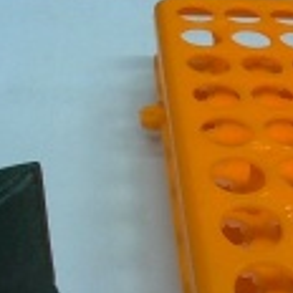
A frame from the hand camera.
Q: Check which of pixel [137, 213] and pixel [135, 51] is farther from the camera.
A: pixel [135, 51]
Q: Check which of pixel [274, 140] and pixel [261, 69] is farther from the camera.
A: pixel [261, 69]
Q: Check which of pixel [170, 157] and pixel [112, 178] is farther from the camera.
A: pixel [112, 178]
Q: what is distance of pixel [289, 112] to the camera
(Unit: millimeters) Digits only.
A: 202
